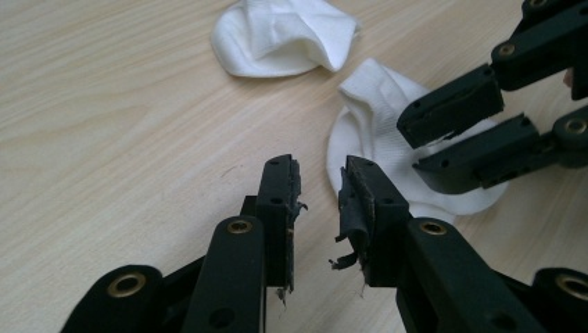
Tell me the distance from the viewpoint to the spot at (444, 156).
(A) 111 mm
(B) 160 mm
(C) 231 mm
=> (A)
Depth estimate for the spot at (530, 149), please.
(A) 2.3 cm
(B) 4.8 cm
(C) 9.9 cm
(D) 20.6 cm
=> (C)
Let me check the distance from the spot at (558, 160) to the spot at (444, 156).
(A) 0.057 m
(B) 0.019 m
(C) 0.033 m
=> (C)
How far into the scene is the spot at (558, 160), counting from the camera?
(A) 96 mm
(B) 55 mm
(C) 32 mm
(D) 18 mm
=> (A)
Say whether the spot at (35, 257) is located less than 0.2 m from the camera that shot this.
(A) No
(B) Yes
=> (B)
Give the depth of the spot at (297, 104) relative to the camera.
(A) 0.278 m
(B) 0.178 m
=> (B)
